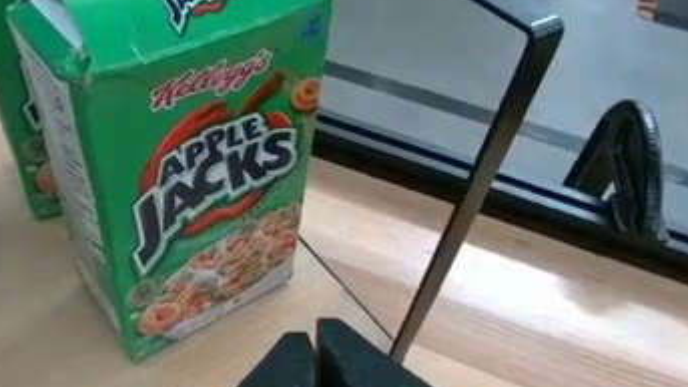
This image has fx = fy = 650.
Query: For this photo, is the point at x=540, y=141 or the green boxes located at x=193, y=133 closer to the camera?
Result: The green boxes located at x=193, y=133 is the nearer one.
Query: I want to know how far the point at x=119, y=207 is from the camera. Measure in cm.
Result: The point at x=119, y=207 sits about 16.4 cm away.
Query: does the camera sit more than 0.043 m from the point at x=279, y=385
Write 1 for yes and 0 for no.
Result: 1
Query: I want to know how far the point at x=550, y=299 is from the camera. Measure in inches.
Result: Close to 13.1 in.
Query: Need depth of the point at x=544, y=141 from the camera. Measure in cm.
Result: I'd say 174.6 cm.
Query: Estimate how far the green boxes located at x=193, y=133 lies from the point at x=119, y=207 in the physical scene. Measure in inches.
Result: Around 1.1 in, point to point.
